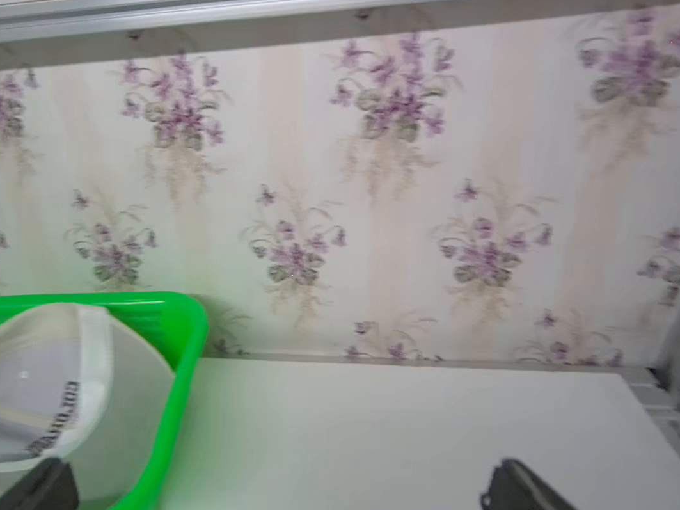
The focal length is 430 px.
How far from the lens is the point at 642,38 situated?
1.372 feet

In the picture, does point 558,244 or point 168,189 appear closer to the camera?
point 168,189

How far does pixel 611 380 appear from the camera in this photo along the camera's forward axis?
53.1 centimetres

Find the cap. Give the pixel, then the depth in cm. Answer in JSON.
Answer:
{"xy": [11, 407], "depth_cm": 39.5}

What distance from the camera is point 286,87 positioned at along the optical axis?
1.418 ft

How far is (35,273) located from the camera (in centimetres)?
52.6

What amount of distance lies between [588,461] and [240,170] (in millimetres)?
427

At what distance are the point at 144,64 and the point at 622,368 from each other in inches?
25.03

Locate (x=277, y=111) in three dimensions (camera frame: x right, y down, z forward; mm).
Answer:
(-67, -142, 443)

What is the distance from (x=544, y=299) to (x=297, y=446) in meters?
0.32

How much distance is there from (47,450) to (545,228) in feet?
1.76

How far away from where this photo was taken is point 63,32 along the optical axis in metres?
0.35

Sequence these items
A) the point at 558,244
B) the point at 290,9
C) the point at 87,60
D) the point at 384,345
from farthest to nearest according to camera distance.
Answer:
the point at 384,345
the point at 558,244
the point at 87,60
the point at 290,9

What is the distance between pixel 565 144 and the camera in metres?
0.46

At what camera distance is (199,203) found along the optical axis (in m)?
0.49

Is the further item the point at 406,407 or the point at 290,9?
the point at 406,407

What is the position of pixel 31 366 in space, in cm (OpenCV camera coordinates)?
(-32.0, 10.8, 40.4)

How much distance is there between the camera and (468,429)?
0.47 metres
